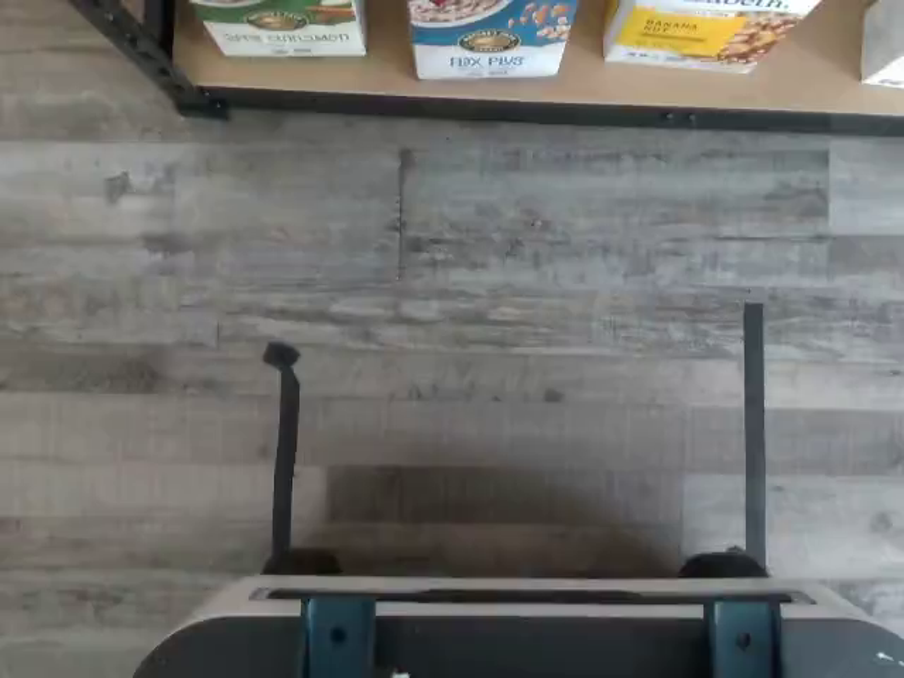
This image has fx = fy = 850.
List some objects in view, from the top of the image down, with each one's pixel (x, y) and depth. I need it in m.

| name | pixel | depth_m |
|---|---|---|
| white box | [718, 36] | 0.687 |
| blue cereal box | [451, 38] | 0.679 |

